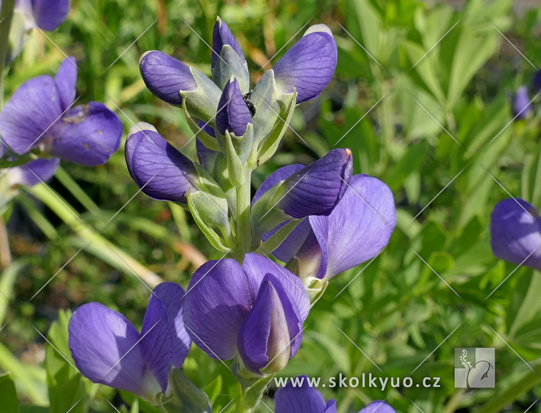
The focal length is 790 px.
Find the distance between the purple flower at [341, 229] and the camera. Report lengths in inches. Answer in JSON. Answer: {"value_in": 5.7}
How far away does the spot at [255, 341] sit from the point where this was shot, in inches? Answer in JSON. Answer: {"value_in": 4.9}
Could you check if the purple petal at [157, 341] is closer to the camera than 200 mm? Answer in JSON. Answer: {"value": true}
